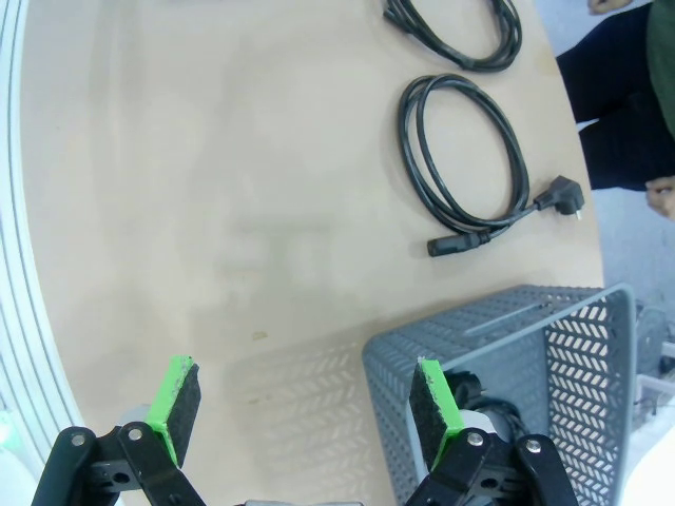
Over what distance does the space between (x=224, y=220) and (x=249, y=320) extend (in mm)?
85

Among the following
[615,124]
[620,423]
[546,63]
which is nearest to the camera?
[620,423]

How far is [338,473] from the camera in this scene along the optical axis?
0.334 m

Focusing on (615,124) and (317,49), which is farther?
(615,124)

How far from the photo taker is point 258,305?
0.313 metres

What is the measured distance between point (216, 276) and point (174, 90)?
0.547 ft

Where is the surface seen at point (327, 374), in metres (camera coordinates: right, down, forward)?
(-0.009, 0.100, 0.328)

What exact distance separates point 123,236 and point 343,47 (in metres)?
0.257

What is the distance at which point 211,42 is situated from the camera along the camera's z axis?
0.294 meters

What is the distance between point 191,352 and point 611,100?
0.807 meters

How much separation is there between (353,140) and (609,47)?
0.600 metres

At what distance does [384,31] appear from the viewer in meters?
0.327

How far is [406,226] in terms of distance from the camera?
33.9 cm

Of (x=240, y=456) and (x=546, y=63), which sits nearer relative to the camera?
(x=240, y=456)

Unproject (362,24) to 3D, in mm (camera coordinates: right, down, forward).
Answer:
(24, -228, 323)

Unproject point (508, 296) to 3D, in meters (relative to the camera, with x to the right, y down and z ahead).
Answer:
(0.161, 0.034, 0.337)

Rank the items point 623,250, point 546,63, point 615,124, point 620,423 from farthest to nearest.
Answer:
point 623,250 > point 615,124 > point 546,63 > point 620,423

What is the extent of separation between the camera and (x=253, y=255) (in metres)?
0.311

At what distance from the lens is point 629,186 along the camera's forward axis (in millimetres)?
618

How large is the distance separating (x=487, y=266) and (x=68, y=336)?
0.399 meters

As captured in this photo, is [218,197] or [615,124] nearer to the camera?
[218,197]

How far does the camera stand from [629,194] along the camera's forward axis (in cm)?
152.7

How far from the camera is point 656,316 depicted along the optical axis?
1102 mm
